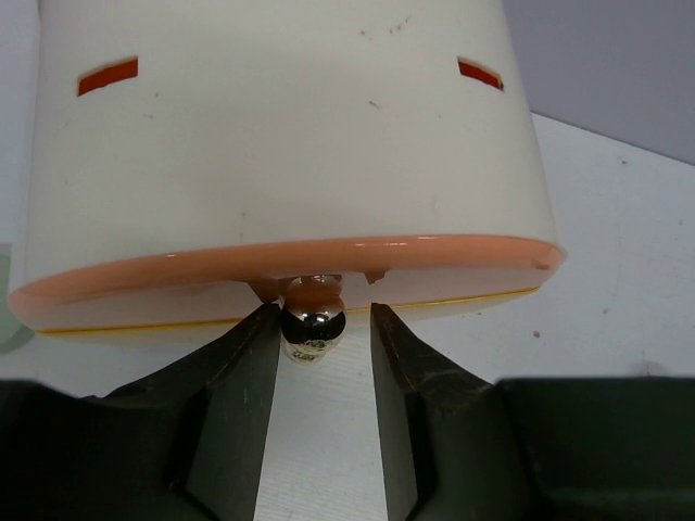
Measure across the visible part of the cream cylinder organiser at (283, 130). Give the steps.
True span ≈ 17.1 cm
Edges: (28, 180), (545, 180)
Span in pixels = 545 - 28 = 517 px
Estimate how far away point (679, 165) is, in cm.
43.7
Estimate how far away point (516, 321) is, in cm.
37.7
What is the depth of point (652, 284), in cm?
40.3
